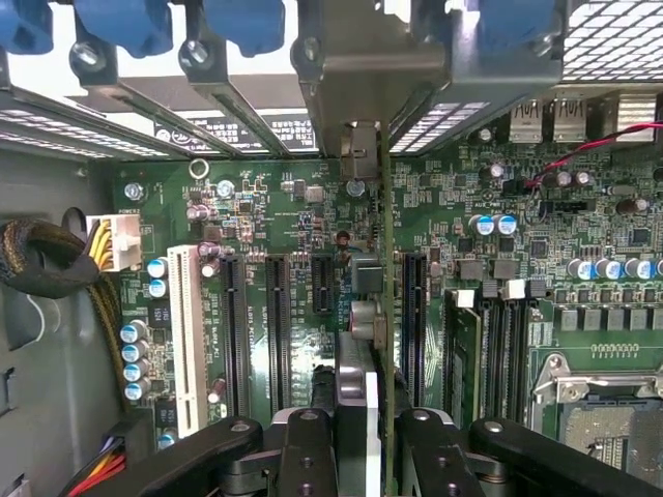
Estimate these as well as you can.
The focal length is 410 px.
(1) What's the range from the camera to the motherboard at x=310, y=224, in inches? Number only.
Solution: 7.2
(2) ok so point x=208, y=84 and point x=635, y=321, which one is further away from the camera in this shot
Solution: point x=635, y=321
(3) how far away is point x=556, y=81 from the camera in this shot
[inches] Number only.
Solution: 2.9
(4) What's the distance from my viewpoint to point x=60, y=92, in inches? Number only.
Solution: 3.3
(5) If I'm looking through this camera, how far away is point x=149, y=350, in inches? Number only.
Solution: 7.4
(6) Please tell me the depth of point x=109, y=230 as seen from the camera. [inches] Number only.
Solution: 6.4
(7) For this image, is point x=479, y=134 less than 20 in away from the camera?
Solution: yep
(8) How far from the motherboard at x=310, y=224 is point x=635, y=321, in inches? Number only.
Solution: 6.0
